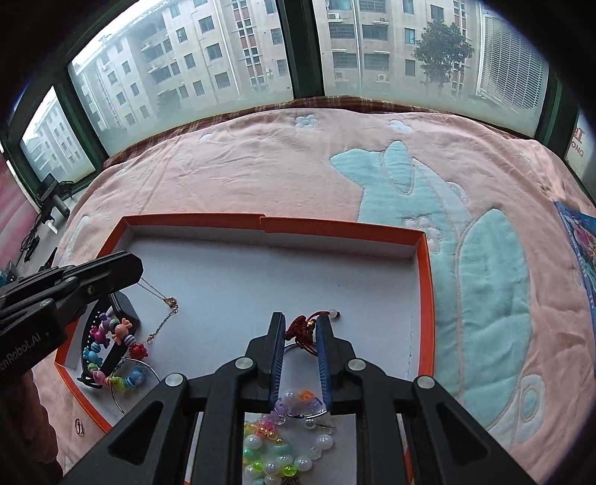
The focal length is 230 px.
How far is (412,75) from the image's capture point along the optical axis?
287 mm

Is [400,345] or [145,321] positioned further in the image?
[145,321]

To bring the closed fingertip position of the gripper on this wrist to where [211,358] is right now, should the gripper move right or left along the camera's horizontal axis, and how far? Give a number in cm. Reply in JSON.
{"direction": "left", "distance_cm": 6.0}

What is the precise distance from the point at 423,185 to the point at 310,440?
0.244 m

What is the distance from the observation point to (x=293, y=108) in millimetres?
335

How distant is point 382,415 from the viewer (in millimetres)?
55

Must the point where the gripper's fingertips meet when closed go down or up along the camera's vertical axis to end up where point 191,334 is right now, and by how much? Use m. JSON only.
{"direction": "down", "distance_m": 0.019}

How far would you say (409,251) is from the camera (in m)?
0.150

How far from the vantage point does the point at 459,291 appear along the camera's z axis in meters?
0.139

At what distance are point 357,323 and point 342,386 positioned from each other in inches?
2.68

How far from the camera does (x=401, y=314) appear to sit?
136 millimetres

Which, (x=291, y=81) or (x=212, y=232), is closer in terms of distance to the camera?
(x=212, y=232)

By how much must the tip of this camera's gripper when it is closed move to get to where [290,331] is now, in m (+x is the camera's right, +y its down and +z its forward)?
(-0.006, 0.006, 0.001)

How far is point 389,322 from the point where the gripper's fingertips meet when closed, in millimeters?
57

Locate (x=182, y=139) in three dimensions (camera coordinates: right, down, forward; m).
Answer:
(-0.229, -0.232, 0.365)

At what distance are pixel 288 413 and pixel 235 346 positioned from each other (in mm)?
56

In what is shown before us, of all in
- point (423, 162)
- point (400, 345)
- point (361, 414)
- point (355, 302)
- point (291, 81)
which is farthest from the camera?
point (291, 81)

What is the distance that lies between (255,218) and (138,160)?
1.376ft

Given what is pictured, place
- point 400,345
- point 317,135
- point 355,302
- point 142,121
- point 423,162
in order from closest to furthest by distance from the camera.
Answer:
point 400,345
point 355,302
point 423,162
point 317,135
point 142,121

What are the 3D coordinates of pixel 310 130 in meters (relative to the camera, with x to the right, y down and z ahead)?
(0.016, -0.185, 0.295)

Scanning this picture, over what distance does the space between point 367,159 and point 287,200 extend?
112 millimetres

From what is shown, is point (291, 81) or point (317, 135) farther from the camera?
point (291, 81)

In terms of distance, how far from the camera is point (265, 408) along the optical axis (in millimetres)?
66

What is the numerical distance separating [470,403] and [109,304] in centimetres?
28.0

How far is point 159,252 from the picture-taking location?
0.201 metres

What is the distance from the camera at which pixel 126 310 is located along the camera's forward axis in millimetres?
146

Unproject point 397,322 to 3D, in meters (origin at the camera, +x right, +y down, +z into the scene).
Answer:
(0.063, 0.041, 0.133)
